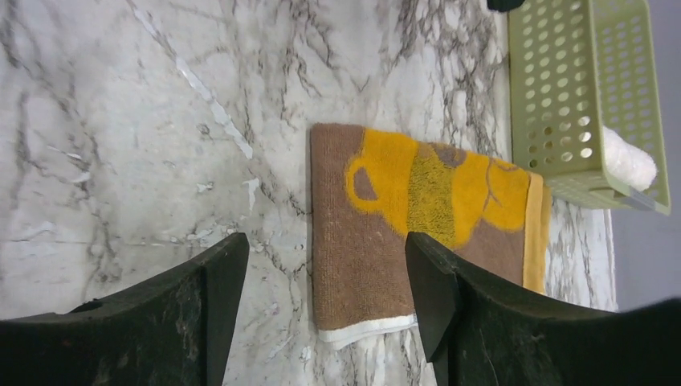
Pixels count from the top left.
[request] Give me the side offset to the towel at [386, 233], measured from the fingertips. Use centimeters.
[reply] Measured sideways from the fingers, the position of the towel at [386, 233] is 4cm right.
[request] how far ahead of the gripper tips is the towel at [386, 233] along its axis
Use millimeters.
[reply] Ignoring sideways offset, the towel at [386, 233] is ahead of the fingertips along the approach axis by 44mm.
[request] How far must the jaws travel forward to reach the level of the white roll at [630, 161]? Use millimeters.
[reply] Depth-wise, along the approach, the white roll at [630, 161] lies in front of the fingers by 172mm.
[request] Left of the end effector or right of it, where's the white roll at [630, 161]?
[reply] For alignment with the white roll at [630, 161], the direction of travel is right.
